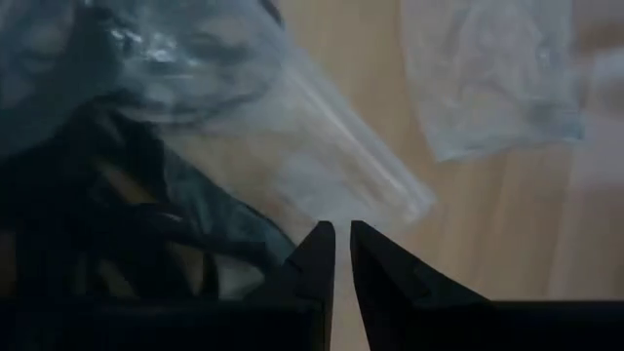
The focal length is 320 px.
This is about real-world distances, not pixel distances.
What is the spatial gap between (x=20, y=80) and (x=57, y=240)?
2.02 inches

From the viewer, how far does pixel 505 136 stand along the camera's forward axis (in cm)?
21.2

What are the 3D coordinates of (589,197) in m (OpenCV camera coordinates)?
(0.236, 0.017, 0.267)

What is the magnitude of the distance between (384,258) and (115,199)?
9.2 centimetres

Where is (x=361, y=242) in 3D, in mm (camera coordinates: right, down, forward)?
(13, 18, 88)

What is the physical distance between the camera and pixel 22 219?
0.317 ft

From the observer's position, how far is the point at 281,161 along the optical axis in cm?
14.0

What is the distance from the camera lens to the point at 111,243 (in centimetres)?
10.7

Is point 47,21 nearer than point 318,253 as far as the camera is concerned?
No

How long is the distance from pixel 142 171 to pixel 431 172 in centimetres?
14.6

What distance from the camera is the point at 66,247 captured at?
3.98 inches

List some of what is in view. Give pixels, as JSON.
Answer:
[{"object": "flat clear bag", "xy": [487, 79]}]

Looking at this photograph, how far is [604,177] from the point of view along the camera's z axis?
0.280 meters

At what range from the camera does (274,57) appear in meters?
0.136

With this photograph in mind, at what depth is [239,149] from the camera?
0.132 meters

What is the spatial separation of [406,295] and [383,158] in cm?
11.3

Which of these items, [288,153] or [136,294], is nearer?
[136,294]

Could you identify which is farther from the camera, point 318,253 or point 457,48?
point 457,48
